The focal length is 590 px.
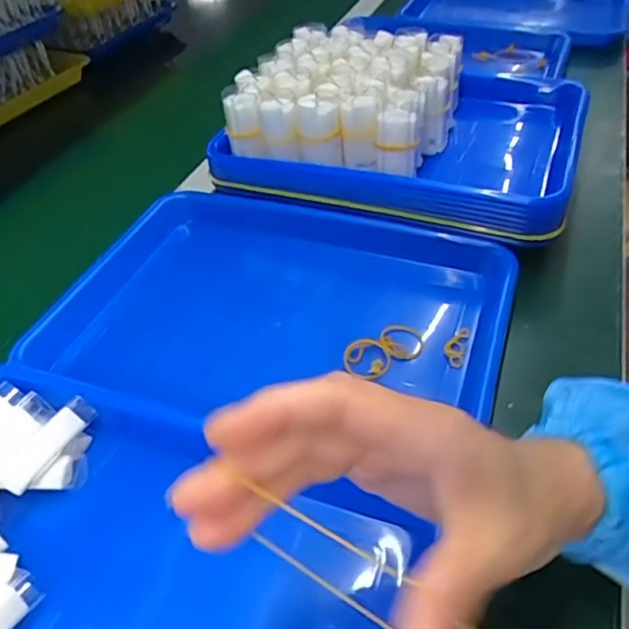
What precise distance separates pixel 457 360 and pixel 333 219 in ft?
0.555

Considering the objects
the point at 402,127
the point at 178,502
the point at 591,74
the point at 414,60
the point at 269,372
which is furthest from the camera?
the point at 591,74

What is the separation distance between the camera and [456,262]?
0.496m

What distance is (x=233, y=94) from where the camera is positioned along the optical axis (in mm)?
533

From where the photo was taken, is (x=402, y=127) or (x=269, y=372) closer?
(x=402, y=127)

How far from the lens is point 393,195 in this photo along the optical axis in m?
0.498

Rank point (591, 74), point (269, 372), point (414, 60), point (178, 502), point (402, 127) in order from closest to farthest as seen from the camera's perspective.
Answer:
1. point (178, 502)
2. point (402, 127)
3. point (414, 60)
4. point (269, 372)
5. point (591, 74)

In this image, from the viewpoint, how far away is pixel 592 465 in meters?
0.254

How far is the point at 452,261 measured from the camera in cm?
49.7

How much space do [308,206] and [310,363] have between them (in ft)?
0.560

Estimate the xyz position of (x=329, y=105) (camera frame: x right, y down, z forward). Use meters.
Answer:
(0.013, -0.182, 0.515)

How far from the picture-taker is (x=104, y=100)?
876mm

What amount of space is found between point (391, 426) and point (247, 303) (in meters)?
0.407

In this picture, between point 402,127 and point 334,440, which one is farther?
point 402,127

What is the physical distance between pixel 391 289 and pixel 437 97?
0.179 m

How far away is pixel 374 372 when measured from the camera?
41.8 cm

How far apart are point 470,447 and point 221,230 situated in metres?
0.395

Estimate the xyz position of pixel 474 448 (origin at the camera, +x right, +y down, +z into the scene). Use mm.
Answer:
(57, 48, 213)

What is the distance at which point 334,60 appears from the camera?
0.565 m

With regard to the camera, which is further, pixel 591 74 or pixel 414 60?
pixel 591 74

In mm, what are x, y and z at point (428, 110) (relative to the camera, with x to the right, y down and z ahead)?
(103, -184, 537)

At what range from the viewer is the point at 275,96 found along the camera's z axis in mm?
522

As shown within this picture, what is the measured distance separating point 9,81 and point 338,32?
432 millimetres
